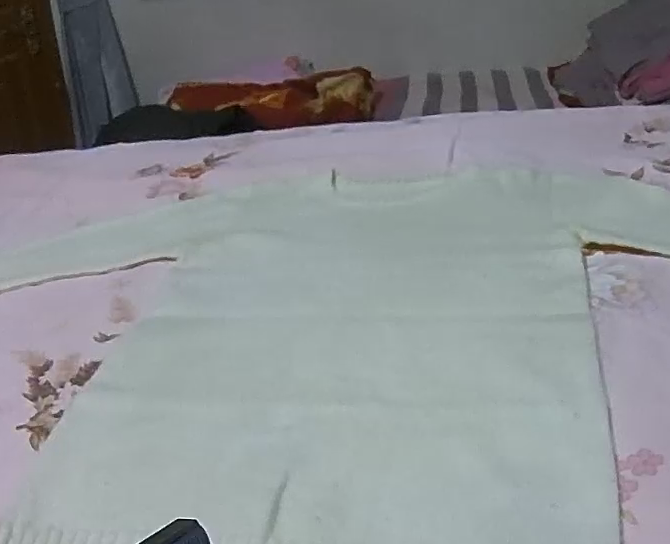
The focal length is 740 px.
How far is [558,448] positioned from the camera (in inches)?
15.82

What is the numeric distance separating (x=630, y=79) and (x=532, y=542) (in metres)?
1.56

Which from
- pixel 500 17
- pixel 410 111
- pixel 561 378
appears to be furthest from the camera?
pixel 500 17

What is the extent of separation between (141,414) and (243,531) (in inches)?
5.61

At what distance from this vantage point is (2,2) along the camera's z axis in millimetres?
2344

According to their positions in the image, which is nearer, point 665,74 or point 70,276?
point 70,276

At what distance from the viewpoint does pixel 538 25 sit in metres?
2.23

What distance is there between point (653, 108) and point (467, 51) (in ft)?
4.77

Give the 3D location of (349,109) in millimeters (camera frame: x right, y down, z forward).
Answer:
(27, -380, 1724)

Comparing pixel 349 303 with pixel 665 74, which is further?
pixel 665 74

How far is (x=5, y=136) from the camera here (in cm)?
257.3

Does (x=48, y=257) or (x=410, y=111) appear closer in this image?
(x=48, y=257)

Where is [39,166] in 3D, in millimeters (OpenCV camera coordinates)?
(-446, -163, 1054)

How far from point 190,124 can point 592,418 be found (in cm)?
140.4

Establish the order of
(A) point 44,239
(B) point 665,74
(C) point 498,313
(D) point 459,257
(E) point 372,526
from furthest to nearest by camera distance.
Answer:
(B) point 665,74 → (A) point 44,239 → (D) point 459,257 → (C) point 498,313 → (E) point 372,526

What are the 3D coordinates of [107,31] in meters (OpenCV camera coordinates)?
(-0.774, -0.801, 2.322)

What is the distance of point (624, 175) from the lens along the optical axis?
0.75 m

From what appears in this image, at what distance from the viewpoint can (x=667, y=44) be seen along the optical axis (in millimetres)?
1659

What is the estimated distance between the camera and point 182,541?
4.66 inches

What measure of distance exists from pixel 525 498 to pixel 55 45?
2.47 meters

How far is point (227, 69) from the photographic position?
7.957 ft

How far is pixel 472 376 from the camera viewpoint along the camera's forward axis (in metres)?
0.47

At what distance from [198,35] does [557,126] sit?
5.807 feet
